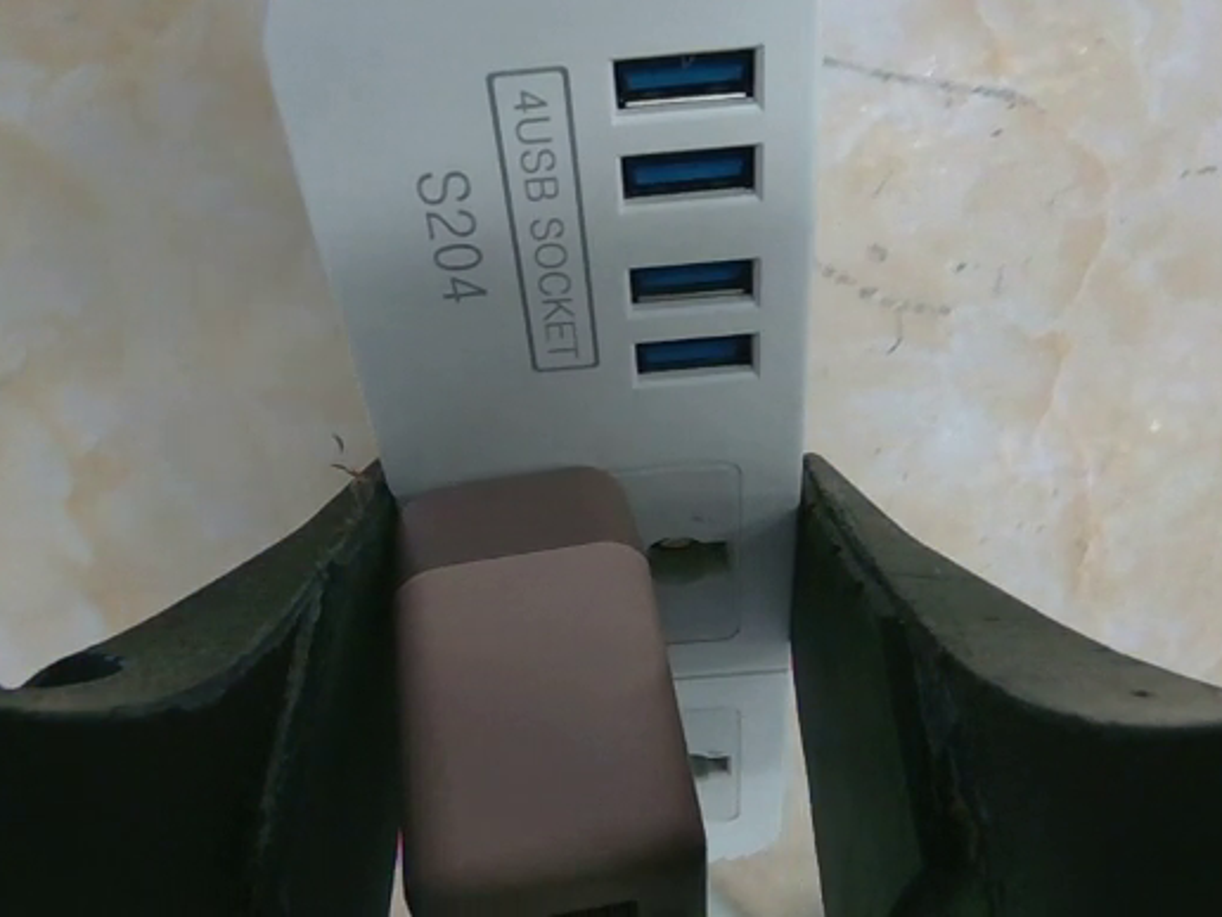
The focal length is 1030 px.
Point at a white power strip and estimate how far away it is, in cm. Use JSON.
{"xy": [541, 15], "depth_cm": 8.5}
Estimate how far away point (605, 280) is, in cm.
10.0
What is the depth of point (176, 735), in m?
0.06
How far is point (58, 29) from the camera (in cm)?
17.4
